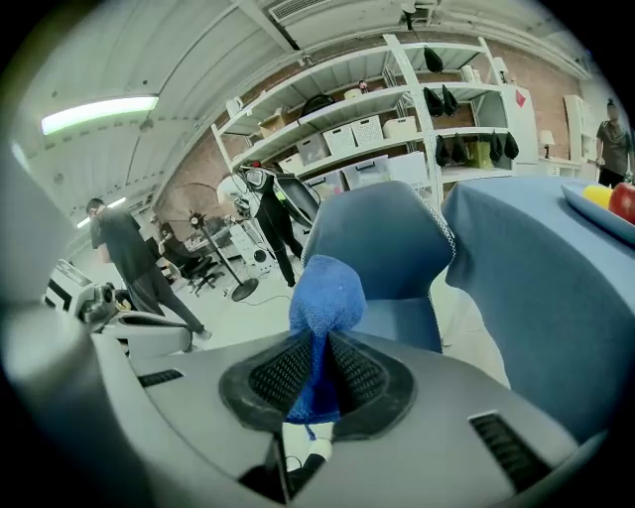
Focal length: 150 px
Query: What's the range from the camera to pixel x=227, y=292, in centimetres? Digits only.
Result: 195.3
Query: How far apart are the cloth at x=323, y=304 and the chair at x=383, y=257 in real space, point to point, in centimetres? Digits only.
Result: 37.0
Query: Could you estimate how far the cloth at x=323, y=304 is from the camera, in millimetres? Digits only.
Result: 114
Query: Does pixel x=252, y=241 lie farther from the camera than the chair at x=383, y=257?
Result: Yes.
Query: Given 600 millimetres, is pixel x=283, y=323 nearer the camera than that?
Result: No.
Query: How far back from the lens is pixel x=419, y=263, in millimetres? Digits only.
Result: 389
